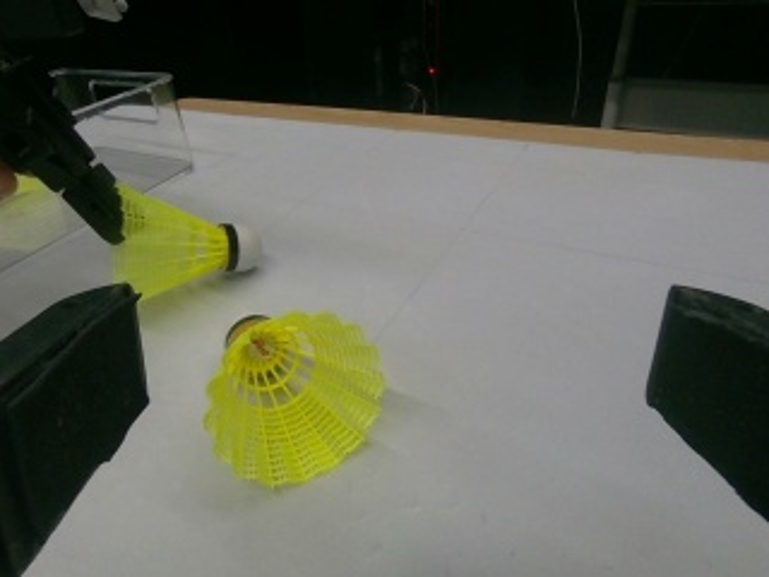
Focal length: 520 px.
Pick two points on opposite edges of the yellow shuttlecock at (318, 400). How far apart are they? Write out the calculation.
Actual size ≈ 6.0 cm
Opposite edges: (210, 400), (378, 400)
Size in pixels = 378 − 210 = 168 px
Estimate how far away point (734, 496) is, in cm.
16.7
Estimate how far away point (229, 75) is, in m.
1.466
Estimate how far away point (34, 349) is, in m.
0.063
